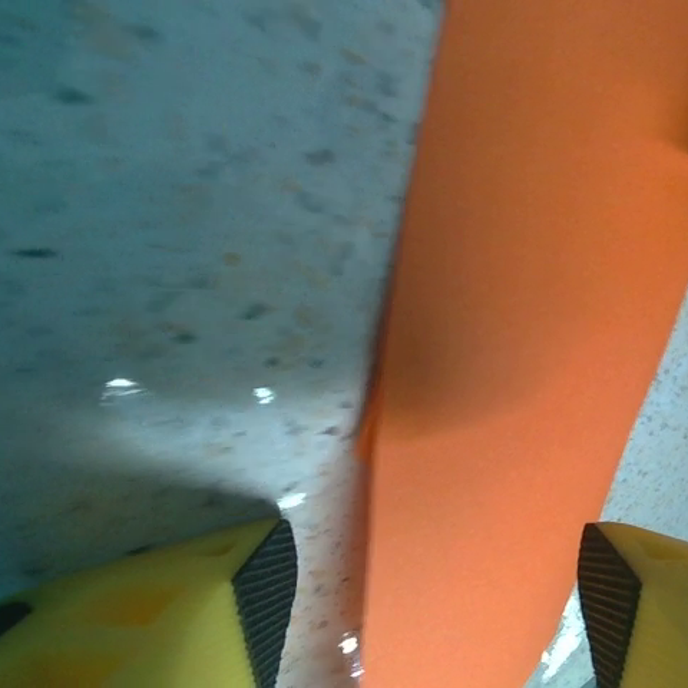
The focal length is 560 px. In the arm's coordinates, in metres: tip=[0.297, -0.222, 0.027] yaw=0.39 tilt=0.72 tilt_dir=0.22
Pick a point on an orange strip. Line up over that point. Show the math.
Orange strip: pixel (543, 359)
Spot straight below the gripper: (377, 489)
Gap right in the picture ≈ 0.044 m
Gap up in the picture ≈ 0.011 m
Picture right, in the arm's axes = (cos(yaw), sin(yaw)) = (cos(0.39), sin(0.39)) = (0.925, 0.380)
Picture up, in the arm's axes = (-sin(yaw), cos(yaw)) = (-0.380, 0.925)
Move = gap right * picture right + gap up * picture up = 0.044 * (0.925, 0.380) + 0.011 * (-0.380, 0.925) = (0.037, 0.027) m
New position = tip + move = (0.297, -0.222) + (0.037, 0.027) = (0.334, -0.195) m
Length of the move = sqrt(0.037^2 + 0.027^2) = 0.046 m
Lined up before moving (within 0.02 m)? 0.046 >= 0.02, so no
